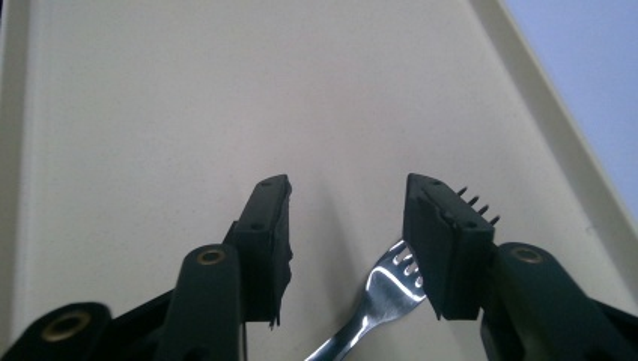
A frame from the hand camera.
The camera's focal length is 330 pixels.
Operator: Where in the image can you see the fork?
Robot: (384, 289)
